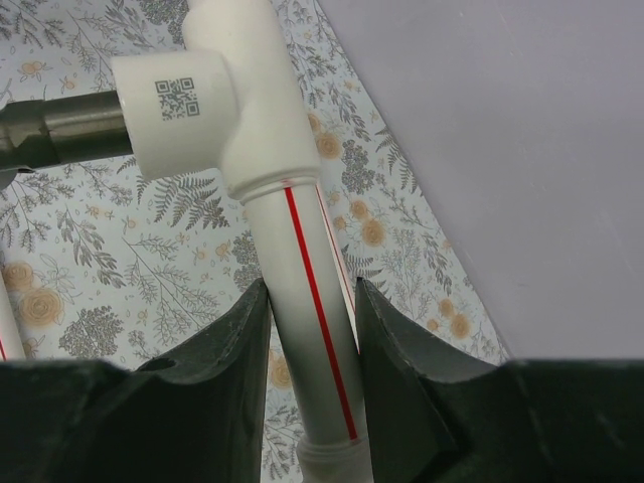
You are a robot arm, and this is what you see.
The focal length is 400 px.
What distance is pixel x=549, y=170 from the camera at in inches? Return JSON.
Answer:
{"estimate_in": 18.5}
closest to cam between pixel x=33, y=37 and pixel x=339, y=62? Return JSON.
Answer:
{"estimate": "pixel x=33, y=37"}
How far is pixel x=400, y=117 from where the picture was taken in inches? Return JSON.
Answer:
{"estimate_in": 23.8}
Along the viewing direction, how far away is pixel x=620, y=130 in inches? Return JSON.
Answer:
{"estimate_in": 15.4}
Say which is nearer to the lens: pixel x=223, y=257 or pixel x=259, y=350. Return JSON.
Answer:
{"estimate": "pixel x=259, y=350"}
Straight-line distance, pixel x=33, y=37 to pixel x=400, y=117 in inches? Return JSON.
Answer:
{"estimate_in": 19.0}
